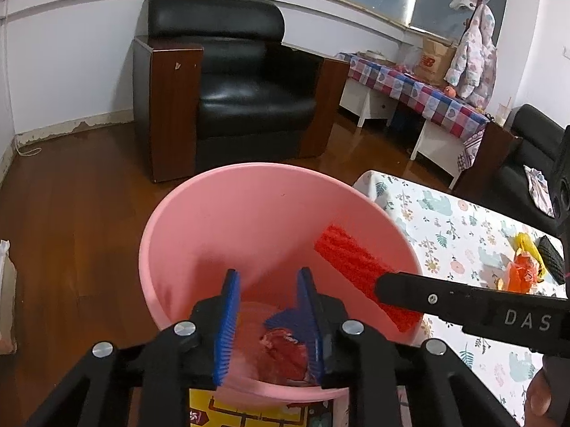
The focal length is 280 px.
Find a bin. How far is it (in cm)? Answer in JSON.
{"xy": [192, 217], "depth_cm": 24.6}
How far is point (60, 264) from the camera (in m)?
0.68
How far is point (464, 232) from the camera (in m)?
0.33
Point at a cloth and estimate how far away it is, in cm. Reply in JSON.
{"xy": [451, 226], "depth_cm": 32.8}
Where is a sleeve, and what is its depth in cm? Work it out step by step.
Location: (357, 267)
Edge pixels: (358, 290), (383, 264)
Size in pixels = √((383 − 358)² + (290 − 264)²) = 36 px
Real size ≈ 2.2 cm
Distance = focal length × real size / size in pixels = 280 × 2.2 / 36 = 17.1 cm
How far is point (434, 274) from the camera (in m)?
0.26
